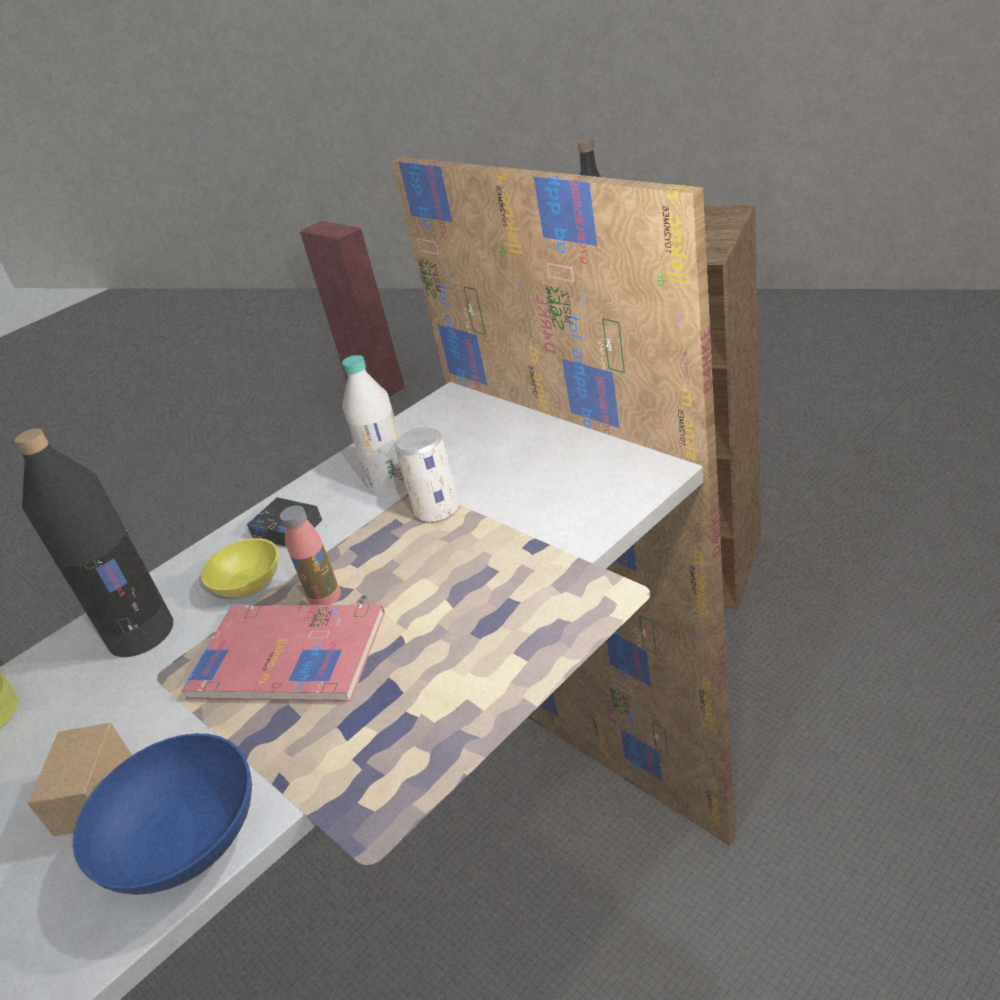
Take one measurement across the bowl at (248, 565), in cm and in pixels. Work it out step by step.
Real size ≈ 10.4 cm
Endpoints: (206, 586), (277, 551)
Apparent size = sqrt((277 - 206)^2 + (586 - 551)^2) = 79 px
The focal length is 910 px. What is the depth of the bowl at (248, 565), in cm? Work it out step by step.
Distance = focal length * real size / apparent size = 910 * 10.4 / 79 = 119.8 cm
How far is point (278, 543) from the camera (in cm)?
130.1
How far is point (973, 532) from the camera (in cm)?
238.0
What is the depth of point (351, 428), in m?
1.297
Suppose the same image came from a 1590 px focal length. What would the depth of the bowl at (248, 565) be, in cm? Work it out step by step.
Distance = focal length * real size / apparent size = 1590 * 10.4 / 79 = 209.3 cm
